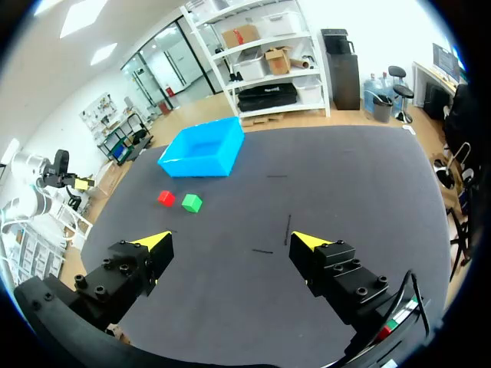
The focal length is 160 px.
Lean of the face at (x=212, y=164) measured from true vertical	2°
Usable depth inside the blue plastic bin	3 inches
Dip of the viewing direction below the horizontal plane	47°
